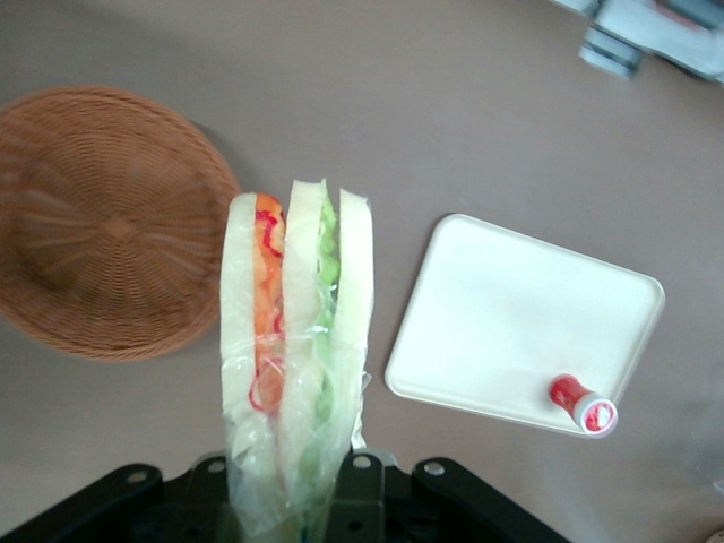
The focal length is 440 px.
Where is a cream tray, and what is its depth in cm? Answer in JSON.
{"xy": [509, 306], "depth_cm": 62.4}
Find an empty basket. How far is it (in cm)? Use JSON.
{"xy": [108, 226], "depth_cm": 50.3}
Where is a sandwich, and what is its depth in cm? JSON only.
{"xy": [296, 328], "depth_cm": 11.7}
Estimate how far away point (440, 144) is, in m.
0.559
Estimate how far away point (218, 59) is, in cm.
49.4
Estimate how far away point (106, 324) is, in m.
0.516
